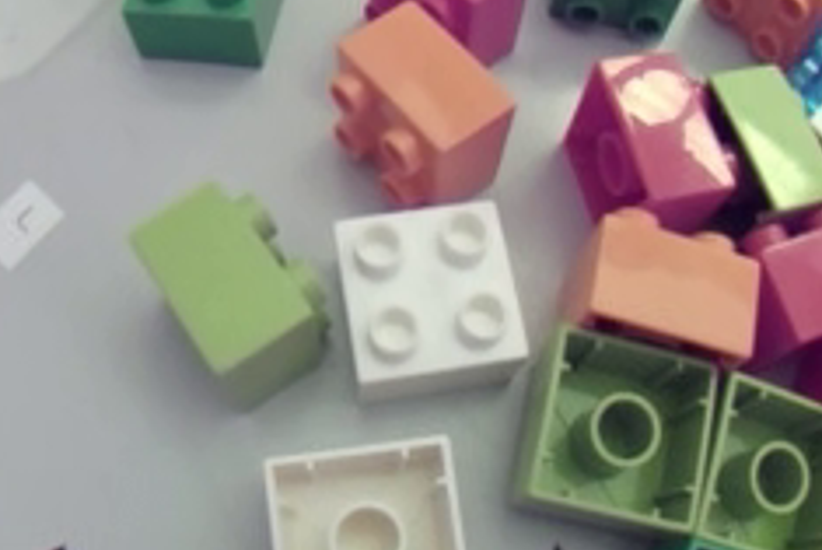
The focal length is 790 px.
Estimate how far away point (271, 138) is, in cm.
17.4
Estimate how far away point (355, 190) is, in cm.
16.9
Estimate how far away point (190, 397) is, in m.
0.16
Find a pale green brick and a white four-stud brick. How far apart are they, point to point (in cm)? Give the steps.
Pale green brick: pixel (229, 289), depth ~ 13.2 cm
White four-stud brick: pixel (431, 296), depth ~ 14.2 cm
Difference in the image plane ~ 3.6 cm
Depth difference = 14.2 - 13.2 = 1.0 cm
Distance = sqrt(difference in the image plane**2 + depth difference**2) = sqrt(3.6**2 + 1.0**2) = 3.7 cm
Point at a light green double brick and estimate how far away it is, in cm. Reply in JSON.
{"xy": [690, 446], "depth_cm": 13.0}
